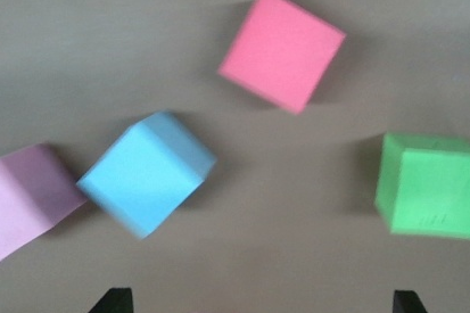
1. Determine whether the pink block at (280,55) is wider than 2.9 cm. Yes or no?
yes
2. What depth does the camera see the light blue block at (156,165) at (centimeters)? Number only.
30
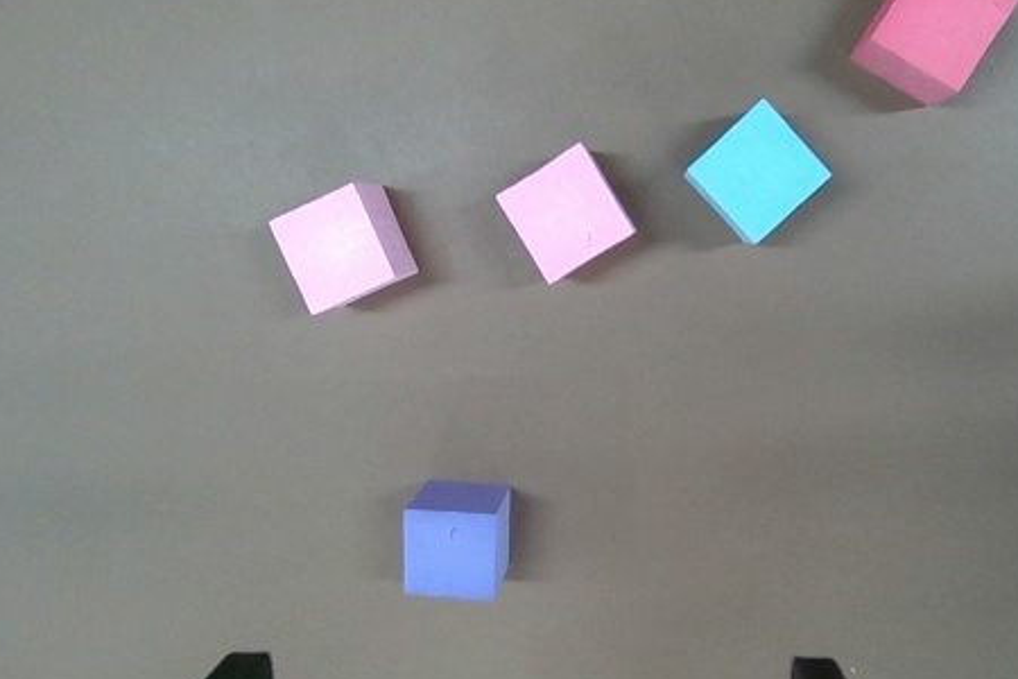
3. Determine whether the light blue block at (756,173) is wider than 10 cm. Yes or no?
no
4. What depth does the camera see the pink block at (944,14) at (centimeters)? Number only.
49
